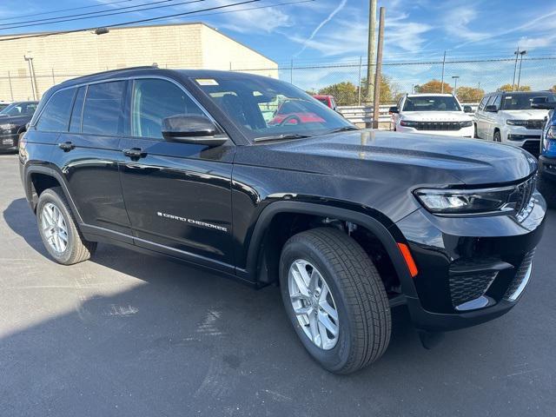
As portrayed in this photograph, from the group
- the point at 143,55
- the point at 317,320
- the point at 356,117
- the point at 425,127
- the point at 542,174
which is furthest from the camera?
the point at 143,55

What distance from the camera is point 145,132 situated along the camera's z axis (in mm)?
3232

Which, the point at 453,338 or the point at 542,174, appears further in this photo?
the point at 542,174

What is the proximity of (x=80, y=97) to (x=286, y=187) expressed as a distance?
8.54ft

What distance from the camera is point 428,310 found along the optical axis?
2.06m

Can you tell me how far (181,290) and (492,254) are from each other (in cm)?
250

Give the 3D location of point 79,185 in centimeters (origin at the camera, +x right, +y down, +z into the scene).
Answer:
(-182, -21, 378)

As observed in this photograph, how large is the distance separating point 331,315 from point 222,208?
968mm

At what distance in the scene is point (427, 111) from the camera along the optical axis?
10938mm

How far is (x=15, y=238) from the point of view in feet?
17.0

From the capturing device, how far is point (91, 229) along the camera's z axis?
386cm

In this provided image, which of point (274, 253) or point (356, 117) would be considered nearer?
point (274, 253)

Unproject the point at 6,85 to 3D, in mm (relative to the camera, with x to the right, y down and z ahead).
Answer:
(-25946, -11748, 39531)

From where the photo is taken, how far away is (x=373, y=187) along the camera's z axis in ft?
6.82

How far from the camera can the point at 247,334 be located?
2883 millimetres

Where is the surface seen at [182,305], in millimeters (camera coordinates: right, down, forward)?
(-765, 779, 3326)

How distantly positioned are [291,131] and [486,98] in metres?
10.8

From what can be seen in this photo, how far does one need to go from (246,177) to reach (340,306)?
96 cm

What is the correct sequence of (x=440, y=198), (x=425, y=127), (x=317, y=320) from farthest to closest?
(x=425, y=127) → (x=317, y=320) → (x=440, y=198)

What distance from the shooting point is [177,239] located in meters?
3.11

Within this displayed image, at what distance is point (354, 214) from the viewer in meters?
2.12

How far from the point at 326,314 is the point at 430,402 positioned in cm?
71

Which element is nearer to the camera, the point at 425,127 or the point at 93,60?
the point at 425,127
